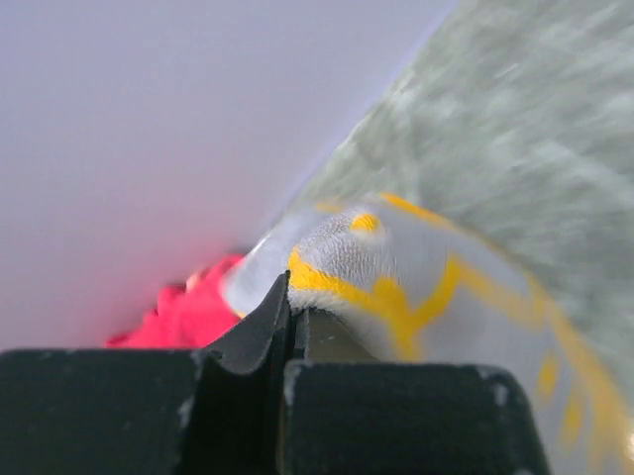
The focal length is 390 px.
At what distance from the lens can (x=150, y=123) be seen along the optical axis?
11.98 inches

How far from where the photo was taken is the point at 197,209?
0.409m

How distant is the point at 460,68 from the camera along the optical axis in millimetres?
409

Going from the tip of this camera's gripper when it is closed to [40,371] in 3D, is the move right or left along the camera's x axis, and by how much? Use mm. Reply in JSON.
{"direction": "left", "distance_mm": 18}

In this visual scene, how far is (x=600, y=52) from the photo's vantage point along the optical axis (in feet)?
1.157

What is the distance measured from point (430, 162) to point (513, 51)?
0.443ft

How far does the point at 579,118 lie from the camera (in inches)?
13.94

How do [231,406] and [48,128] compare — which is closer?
[231,406]

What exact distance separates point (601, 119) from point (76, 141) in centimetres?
43.8

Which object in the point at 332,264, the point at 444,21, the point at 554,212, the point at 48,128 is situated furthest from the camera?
the point at 444,21

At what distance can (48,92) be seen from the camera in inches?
9.64

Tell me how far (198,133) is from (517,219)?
306mm

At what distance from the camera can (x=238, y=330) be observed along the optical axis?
0.303 feet

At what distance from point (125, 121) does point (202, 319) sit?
0.258m

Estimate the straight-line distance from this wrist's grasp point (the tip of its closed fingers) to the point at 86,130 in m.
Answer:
0.226

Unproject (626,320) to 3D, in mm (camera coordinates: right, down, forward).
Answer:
(260, 67, 320)

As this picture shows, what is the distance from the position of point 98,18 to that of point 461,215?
0.339 meters

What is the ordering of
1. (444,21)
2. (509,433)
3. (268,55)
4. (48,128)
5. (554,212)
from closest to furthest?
(509,433), (48,128), (268,55), (554,212), (444,21)

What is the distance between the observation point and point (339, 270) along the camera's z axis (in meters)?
0.124

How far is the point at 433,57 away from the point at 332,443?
1.534 ft

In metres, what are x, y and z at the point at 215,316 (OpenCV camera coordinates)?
(-0.123, 0.093, 0.474)

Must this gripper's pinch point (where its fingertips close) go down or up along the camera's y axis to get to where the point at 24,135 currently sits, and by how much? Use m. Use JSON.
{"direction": "up", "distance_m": 0.087}

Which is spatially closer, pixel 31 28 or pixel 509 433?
pixel 509 433

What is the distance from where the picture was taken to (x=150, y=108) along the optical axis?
295 mm

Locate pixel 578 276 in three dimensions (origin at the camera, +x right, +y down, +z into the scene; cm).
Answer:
(23.2, 3.2, 33.9)

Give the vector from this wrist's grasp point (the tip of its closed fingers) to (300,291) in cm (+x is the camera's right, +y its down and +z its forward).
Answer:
(0.1, -0.2, -3.2)

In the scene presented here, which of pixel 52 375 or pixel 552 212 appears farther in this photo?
pixel 552 212
